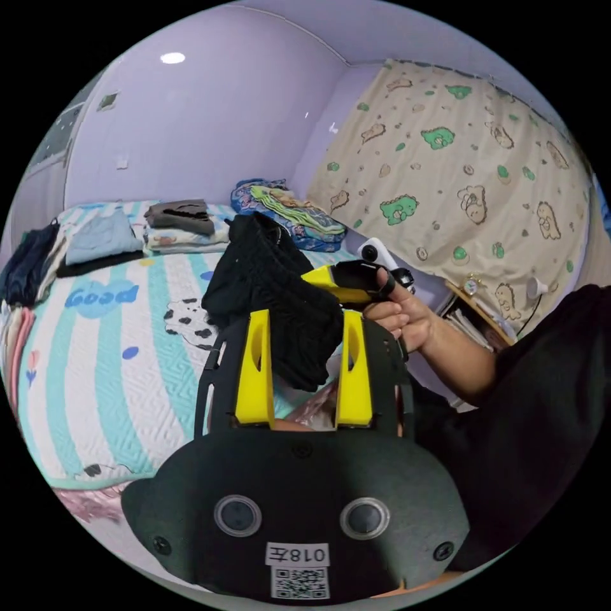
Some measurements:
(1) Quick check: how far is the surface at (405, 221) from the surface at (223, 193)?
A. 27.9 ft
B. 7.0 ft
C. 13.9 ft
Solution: B. 7.0 ft
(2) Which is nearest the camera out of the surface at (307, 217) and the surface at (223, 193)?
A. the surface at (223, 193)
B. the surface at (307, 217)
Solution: B. the surface at (307, 217)
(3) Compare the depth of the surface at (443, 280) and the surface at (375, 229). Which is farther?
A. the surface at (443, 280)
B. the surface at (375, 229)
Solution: B. the surface at (375, 229)
